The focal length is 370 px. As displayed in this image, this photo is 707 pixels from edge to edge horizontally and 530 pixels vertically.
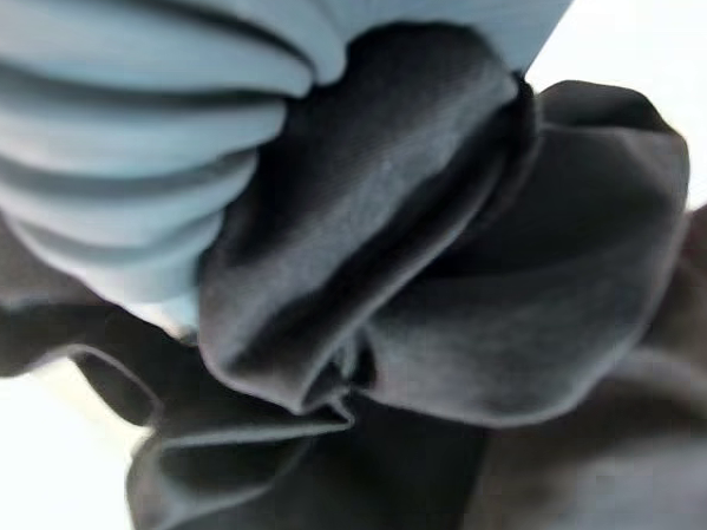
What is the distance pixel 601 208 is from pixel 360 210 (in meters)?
0.050

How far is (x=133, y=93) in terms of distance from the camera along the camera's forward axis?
0.052m

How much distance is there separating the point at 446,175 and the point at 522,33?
0.087ft

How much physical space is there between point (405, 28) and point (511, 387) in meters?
0.068

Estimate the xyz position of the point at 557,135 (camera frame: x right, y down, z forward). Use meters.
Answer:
(0.042, -0.027, 0.081)

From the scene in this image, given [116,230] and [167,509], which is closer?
[116,230]

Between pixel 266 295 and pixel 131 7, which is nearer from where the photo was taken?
pixel 131 7

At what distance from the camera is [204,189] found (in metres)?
0.061

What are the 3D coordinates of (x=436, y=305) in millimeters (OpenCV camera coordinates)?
(16, 8, 75)

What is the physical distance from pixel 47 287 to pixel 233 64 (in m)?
0.099

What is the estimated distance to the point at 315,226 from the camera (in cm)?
6.5

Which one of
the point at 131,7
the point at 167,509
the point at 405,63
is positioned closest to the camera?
the point at 131,7

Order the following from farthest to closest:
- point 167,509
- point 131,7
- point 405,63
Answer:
point 167,509
point 405,63
point 131,7

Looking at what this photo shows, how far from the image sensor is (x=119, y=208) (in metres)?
0.059

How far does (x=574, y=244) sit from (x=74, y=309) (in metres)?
0.145

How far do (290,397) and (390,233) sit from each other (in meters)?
0.038

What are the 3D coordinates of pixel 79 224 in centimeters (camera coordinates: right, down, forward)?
(-4.6, -0.7, 6.1)

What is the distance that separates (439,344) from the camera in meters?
0.075

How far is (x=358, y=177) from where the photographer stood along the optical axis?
6.3cm

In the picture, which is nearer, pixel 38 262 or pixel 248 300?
pixel 248 300

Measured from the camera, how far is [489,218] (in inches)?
3.00

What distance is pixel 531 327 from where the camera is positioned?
7.2cm

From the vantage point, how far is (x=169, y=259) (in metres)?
0.069
